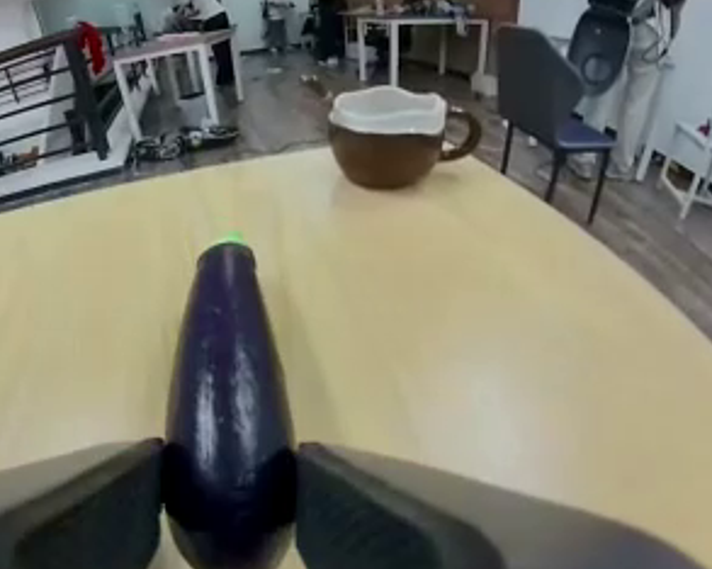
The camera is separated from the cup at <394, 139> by 11.3 inches.
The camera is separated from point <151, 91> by 168.1 inches.
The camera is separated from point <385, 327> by 8.3 inches.
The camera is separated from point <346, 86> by 156.0 inches.
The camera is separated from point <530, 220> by 12.2 inches.
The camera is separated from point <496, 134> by 110.1 inches.
